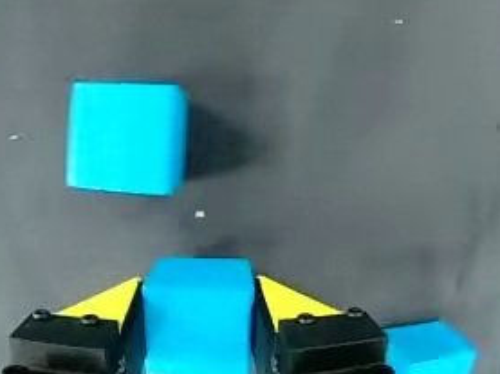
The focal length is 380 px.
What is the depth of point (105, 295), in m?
0.091
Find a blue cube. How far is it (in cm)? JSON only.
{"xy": [125, 125], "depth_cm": 10.1}
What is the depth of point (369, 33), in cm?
12.6
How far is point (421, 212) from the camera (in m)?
0.126
